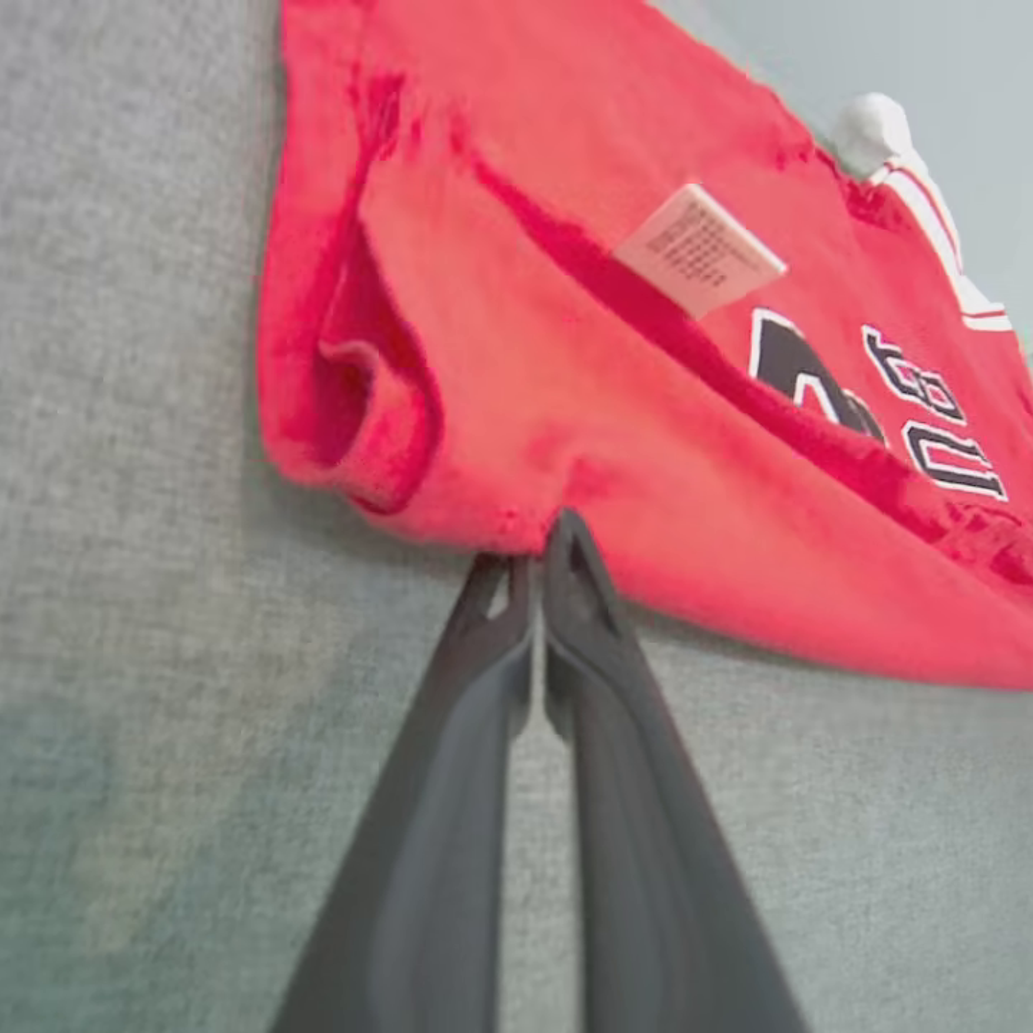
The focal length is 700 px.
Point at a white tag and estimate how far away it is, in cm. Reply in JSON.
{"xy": [692, 248], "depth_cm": 16.6}
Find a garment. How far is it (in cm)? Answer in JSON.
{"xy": [551, 88], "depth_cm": 18.3}
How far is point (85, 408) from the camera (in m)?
0.099
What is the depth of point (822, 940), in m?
0.182
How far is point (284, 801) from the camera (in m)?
0.105
